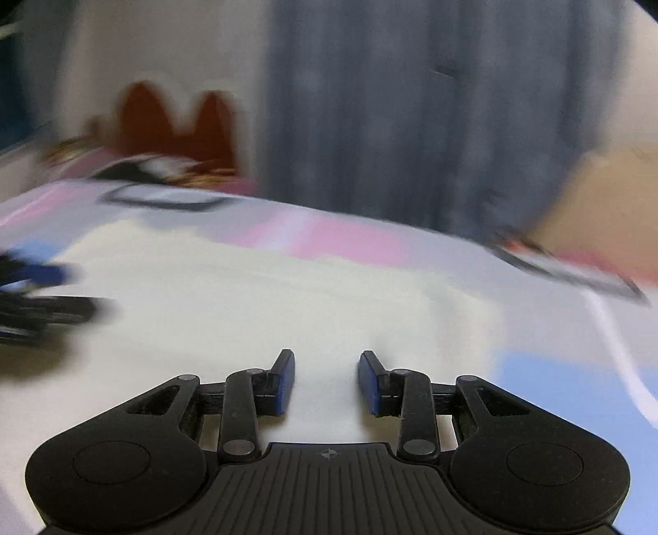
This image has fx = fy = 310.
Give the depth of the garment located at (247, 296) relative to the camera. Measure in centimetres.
20.5 centimetres

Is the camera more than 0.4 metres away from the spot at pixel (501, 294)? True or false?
False

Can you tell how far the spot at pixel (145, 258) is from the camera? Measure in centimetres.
26.0 centimetres

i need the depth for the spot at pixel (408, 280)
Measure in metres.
0.232 metres

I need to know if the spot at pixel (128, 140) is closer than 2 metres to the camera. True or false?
True

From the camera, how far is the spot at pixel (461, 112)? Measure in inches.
33.2 inches

